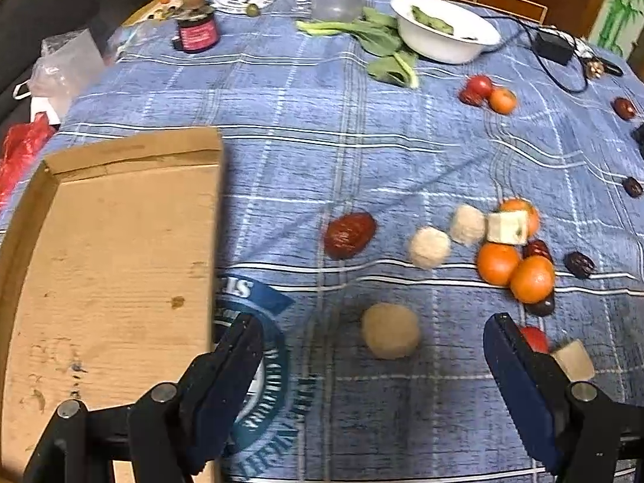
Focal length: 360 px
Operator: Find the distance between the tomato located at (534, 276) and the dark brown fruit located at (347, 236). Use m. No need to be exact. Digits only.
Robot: 0.13
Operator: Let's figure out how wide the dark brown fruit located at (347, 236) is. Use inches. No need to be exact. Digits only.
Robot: 1
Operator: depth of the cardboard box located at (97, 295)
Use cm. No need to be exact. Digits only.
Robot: 21
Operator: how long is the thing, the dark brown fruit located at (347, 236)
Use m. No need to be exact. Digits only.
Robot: 0.04
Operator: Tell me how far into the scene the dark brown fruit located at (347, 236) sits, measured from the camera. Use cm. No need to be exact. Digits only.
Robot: 25
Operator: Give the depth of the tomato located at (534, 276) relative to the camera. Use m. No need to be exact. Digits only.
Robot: 0.22
